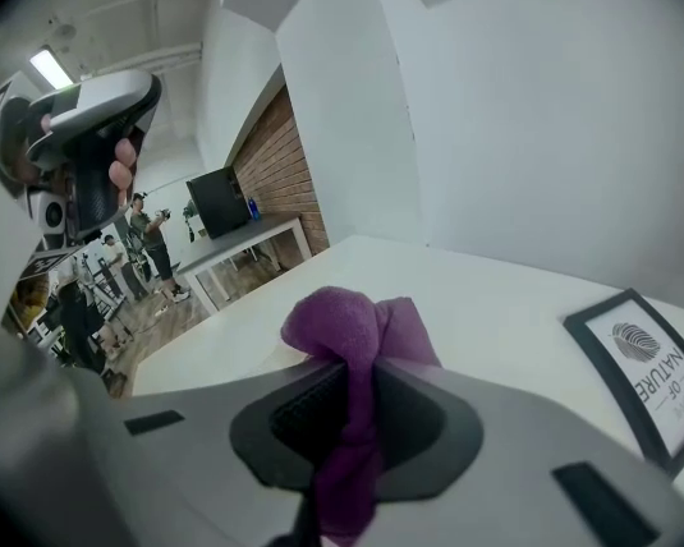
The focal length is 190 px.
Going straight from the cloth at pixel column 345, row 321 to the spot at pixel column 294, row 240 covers 1487mm.
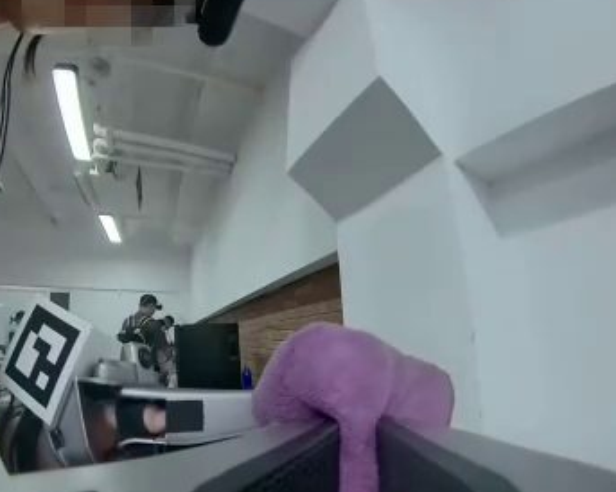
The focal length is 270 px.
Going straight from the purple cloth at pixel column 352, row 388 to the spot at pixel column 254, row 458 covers 45mm.
